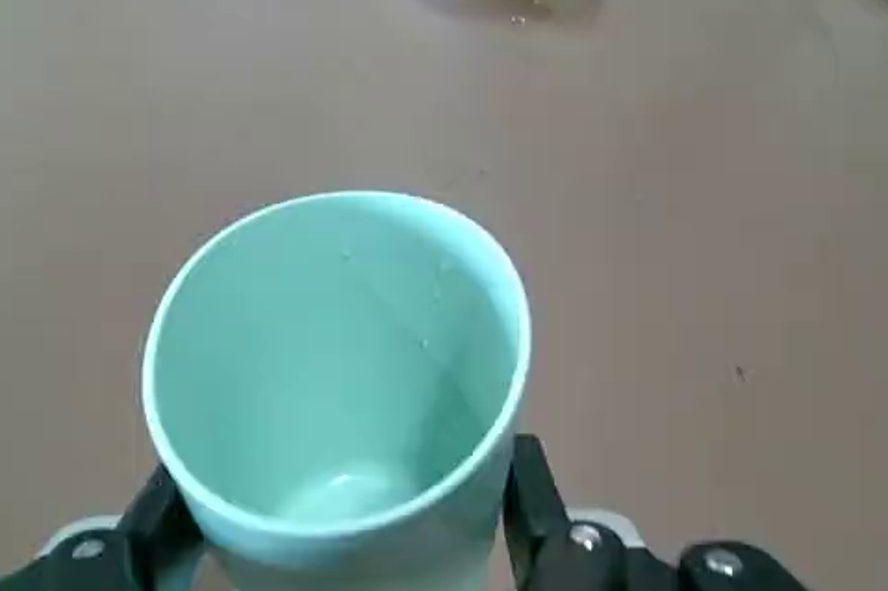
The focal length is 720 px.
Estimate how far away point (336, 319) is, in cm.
15.6
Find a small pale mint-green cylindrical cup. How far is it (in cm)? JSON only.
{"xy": [338, 356], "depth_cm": 16.1}
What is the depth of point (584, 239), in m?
0.344
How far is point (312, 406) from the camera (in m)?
0.166
